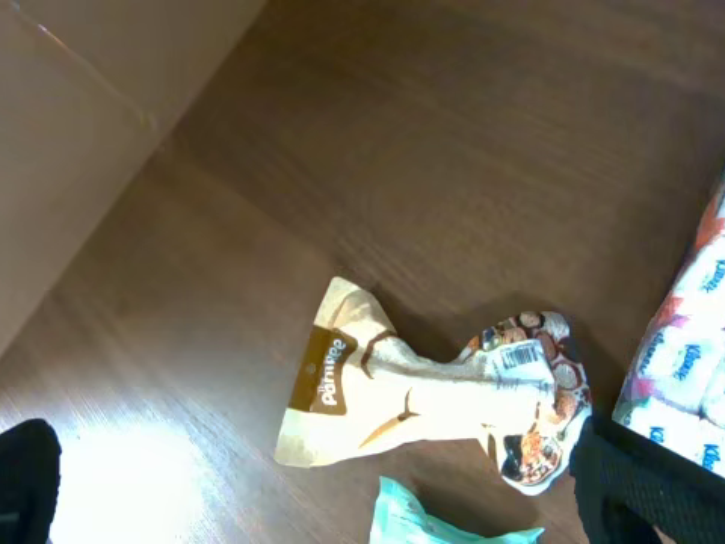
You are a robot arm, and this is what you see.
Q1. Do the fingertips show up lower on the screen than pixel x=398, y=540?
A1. No

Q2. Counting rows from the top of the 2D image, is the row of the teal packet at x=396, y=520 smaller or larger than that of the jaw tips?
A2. Larger

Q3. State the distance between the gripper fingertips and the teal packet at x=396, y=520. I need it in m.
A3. About 0.284 metres

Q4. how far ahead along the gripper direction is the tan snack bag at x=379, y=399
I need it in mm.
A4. About 212 millimetres

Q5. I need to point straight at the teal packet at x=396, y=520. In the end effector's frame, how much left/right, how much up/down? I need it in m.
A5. 0.044 metres right, 0.231 metres down

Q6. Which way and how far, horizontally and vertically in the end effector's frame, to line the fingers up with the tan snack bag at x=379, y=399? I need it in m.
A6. 0.034 metres right, 0.169 metres down

